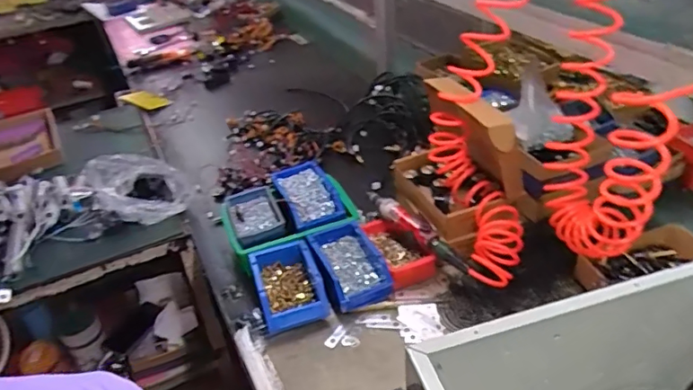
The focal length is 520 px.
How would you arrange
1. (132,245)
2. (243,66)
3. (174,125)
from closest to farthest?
(132,245)
(174,125)
(243,66)

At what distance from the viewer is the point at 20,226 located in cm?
111.0

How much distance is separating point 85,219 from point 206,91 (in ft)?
2.42

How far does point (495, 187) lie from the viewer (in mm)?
975

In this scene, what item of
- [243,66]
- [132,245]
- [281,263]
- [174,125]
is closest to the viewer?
[281,263]

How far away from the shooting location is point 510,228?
0.93 metres

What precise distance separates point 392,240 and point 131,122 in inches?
38.94

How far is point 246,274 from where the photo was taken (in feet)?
3.33

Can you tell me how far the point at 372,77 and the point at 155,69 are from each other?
0.91 metres

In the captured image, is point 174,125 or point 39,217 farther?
point 174,125

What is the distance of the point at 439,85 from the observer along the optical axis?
1009 mm

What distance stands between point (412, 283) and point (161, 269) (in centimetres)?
74.7

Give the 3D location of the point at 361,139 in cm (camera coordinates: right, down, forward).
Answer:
(3.8, -14.3, 135.2)

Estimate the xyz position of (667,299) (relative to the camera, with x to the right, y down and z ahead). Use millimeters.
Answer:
(397, 129, 645)

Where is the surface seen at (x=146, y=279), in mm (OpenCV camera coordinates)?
(-533, 224, 1389)

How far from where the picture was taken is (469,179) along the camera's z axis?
102.5cm

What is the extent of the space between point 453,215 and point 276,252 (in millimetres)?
329

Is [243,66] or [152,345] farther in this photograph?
[243,66]

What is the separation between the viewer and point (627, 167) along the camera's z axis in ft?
2.37

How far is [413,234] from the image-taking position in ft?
3.05

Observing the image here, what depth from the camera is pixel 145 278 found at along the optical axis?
139.3cm

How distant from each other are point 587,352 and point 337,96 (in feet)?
3.66

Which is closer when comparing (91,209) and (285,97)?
(91,209)
